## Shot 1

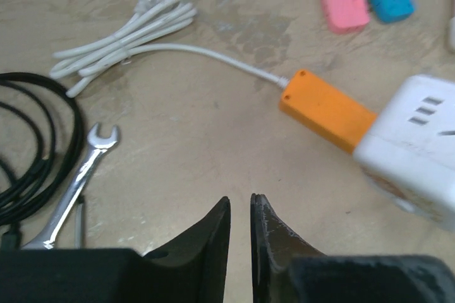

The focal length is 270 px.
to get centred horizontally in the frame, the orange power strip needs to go left.
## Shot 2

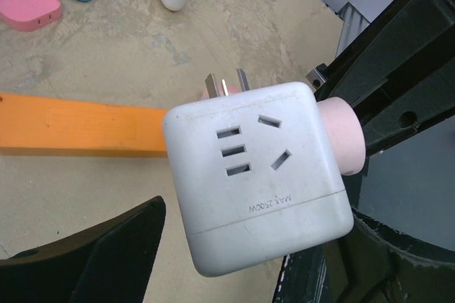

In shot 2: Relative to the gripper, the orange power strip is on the left.
